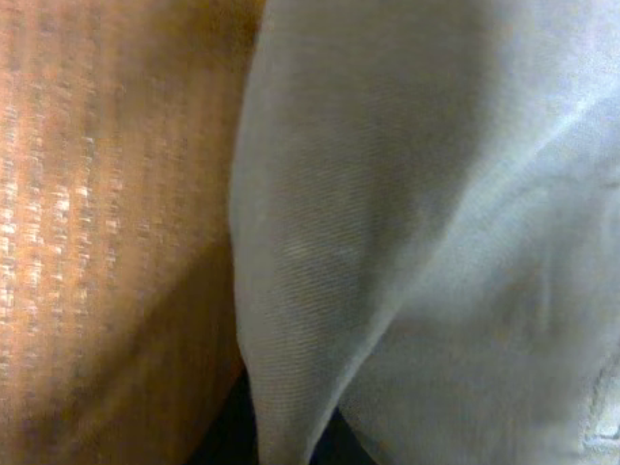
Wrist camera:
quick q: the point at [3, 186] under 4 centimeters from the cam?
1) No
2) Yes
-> 1)
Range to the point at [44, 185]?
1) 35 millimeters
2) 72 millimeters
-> 2)
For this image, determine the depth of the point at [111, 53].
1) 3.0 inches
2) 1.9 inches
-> 1)
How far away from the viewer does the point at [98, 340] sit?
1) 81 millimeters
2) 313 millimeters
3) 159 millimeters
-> 1)
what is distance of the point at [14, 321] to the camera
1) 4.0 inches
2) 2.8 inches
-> 2)
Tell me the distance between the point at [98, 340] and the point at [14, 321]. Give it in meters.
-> 0.015 meters
